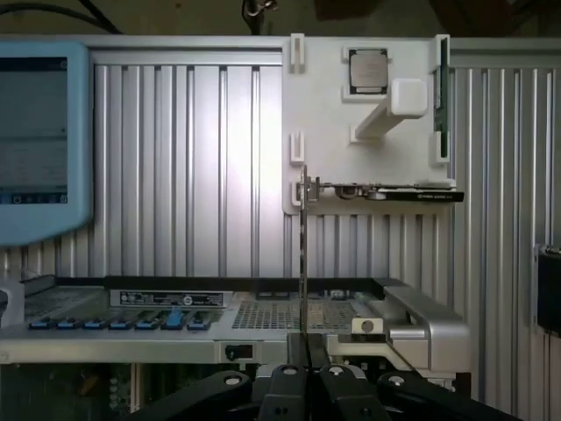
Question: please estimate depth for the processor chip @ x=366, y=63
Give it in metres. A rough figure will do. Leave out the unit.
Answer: 0.40

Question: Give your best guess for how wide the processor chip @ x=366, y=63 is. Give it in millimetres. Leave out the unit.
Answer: 44

